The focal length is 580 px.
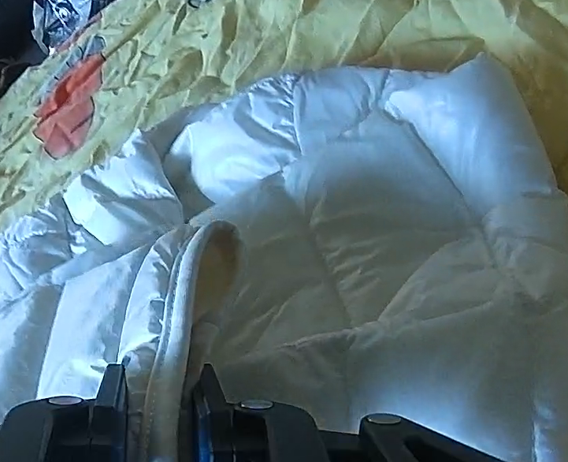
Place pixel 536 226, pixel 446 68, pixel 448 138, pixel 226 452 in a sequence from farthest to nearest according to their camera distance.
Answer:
pixel 446 68 → pixel 448 138 → pixel 536 226 → pixel 226 452

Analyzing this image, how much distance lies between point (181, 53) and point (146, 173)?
0.183 m

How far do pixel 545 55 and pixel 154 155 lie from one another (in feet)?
0.619

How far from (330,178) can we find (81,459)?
0.496ft

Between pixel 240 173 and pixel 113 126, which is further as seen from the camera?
pixel 113 126

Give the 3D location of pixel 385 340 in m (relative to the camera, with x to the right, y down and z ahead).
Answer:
(0.025, 0.026, 0.139)

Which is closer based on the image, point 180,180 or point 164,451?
point 164,451

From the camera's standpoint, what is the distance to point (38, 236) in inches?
11.29

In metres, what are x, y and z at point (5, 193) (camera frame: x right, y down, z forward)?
(-0.236, -0.033, 0.459)

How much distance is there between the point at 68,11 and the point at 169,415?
704 mm

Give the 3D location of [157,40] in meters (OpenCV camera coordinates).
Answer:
(-0.101, -0.159, 0.462)

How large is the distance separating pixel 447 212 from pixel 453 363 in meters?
0.063

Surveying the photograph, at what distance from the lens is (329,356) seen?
0.140 metres

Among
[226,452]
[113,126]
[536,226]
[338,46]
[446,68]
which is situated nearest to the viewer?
[226,452]

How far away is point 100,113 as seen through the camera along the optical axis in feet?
1.456

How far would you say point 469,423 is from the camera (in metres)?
0.133

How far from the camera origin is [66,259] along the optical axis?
277 millimetres

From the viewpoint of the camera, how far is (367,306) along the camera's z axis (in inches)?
7.27

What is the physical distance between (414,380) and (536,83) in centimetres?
14.4

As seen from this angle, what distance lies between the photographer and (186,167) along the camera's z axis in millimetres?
273

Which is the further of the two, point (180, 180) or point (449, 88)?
point (180, 180)

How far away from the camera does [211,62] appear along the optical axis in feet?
1.263

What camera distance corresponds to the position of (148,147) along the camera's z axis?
11.12 inches
